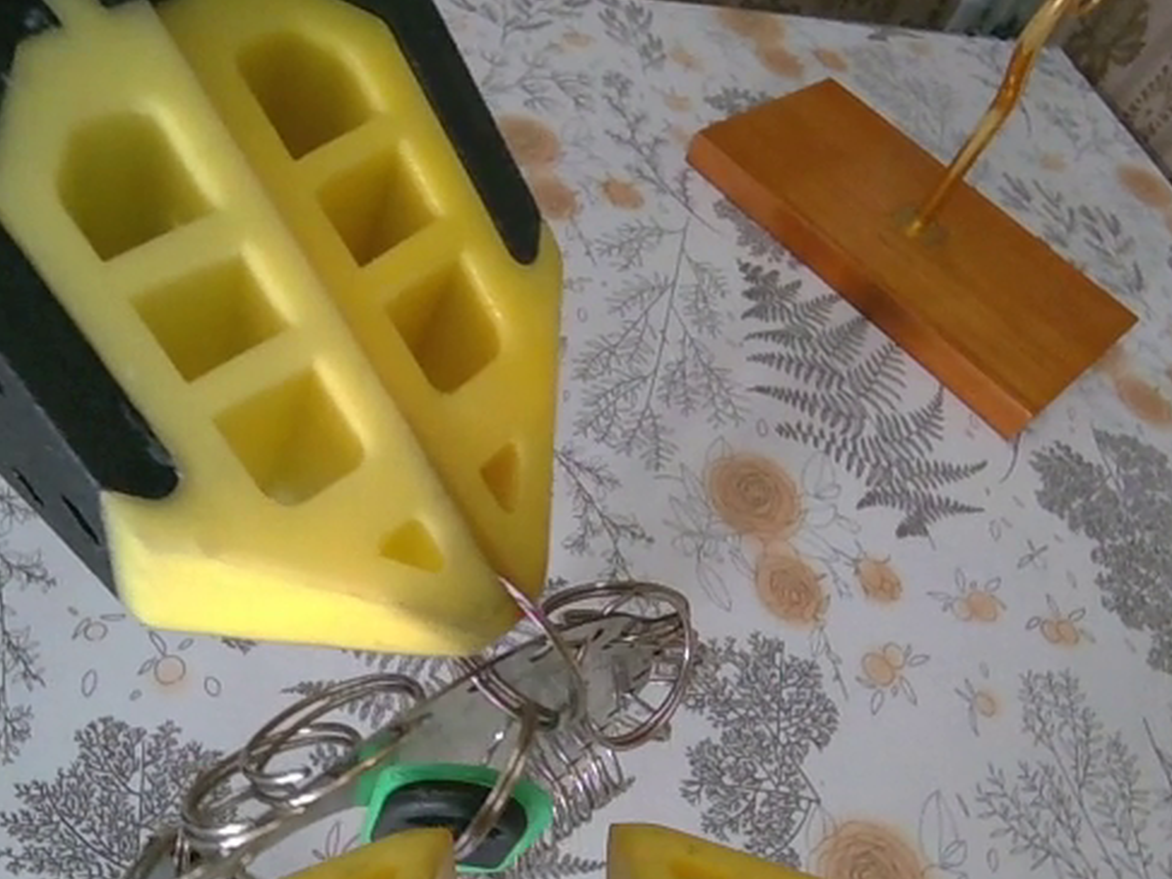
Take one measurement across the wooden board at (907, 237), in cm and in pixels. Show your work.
Physical span ≈ 20.8 cm
Edges: (757, 109), (1073, 380)
Apparent span = √((1073 - 757)² + (380 - 109)²) = 416 px
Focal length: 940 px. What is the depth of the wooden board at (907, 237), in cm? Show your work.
Depth = focal length × physical span / apparent span = 940 × 20.8 / 416 = 47.0 cm
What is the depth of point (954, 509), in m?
0.39
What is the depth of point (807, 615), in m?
0.35
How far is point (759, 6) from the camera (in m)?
0.68
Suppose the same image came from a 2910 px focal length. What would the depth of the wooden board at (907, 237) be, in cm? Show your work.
Depth = focal length × physical span / apparent span = 2910 × 20.8 / 416 = 145.5 cm
